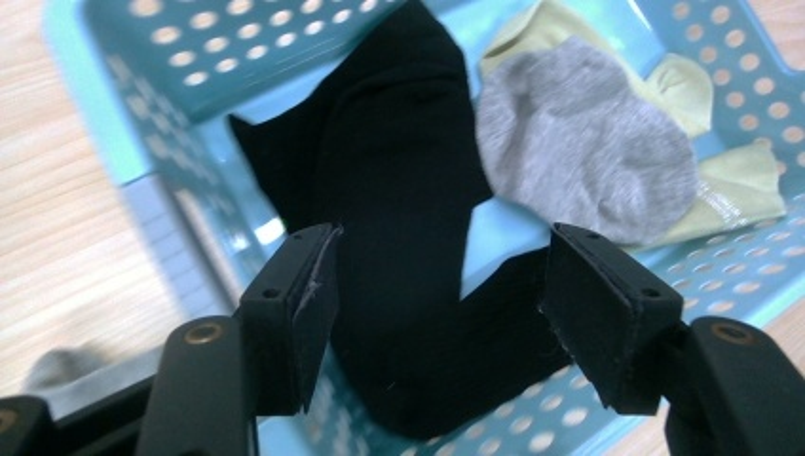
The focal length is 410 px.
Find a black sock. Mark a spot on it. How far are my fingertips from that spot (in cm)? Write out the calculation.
Where the fingertips would meet: at (437, 255), depth: about 11.4 cm
Black sock: at (399, 190), depth: about 20.2 cm
Ahead = object depth - fingertip depth = 20.2 - 11.4 = 8.8 cm
Right of the fingertips: about -1.1 cm
Down from the fingertips: about -2.6 cm
Straight-line distance = sqrt(ahead^2 + right^2 + down^2) = sqrt(8.8^2 + (-1.1)^2 + (-2.6)^2) = 9.2 cm
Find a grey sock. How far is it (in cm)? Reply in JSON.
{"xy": [580, 151], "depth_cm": 20.9}
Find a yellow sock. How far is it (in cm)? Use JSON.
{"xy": [750, 179], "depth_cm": 22.0}
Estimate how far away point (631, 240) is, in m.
0.211
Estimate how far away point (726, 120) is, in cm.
24.2
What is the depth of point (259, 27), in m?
0.178
